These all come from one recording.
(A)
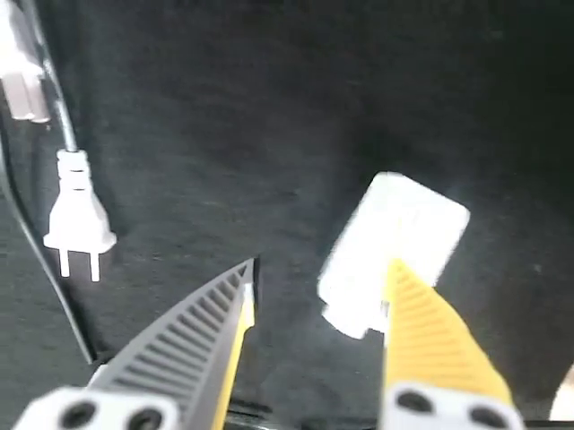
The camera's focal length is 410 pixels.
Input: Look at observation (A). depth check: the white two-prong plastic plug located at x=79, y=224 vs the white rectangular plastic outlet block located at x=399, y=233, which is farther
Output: the white two-prong plastic plug
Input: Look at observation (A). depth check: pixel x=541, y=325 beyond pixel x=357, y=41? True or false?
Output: true
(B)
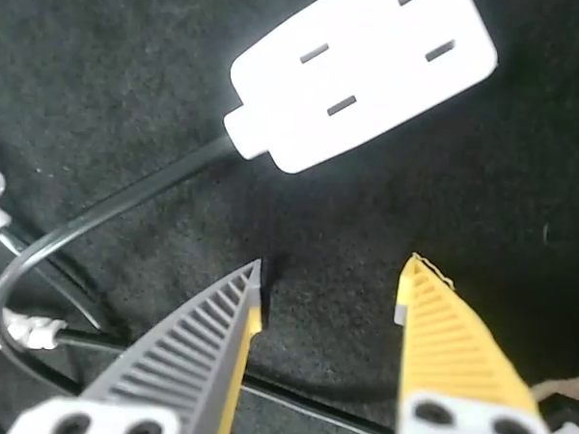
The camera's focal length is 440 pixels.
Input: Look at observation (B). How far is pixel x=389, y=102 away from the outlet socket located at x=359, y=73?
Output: roughly 0.009 meters
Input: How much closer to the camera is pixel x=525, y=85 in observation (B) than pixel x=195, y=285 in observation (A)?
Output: 0.074 meters
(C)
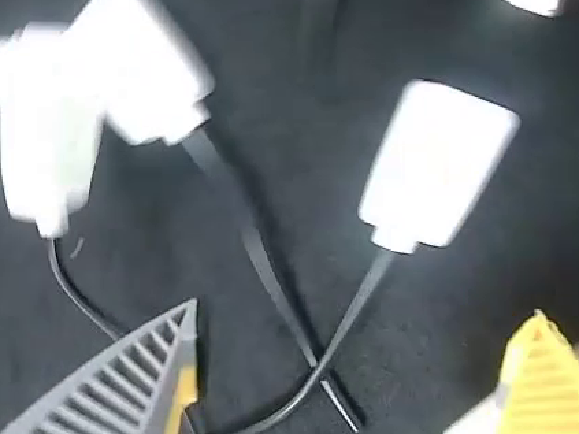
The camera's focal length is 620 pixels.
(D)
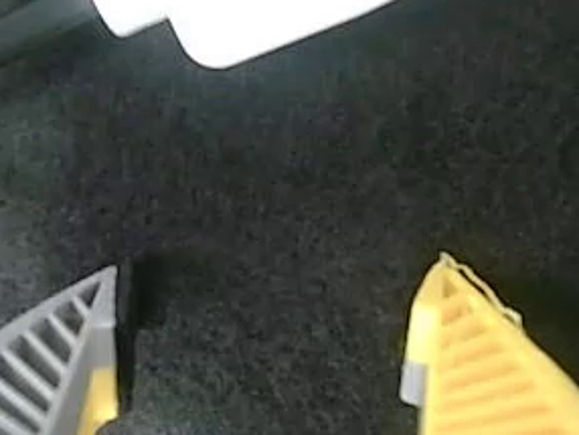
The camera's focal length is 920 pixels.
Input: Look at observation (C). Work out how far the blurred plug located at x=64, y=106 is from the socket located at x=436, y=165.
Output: roughly 0.135 meters
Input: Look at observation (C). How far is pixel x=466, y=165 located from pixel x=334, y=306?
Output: roughly 0.071 meters
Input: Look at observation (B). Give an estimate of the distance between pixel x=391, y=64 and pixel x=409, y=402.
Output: roughly 0.065 meters
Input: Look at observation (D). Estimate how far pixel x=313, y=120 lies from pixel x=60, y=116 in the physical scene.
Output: roughly 0.034 meters
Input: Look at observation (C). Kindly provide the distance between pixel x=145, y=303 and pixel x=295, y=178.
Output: roughly 0.084 meters
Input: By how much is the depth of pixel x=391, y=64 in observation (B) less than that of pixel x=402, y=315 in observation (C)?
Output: 0.147 meters
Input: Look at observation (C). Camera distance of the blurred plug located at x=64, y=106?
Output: roughly 0.224 meters
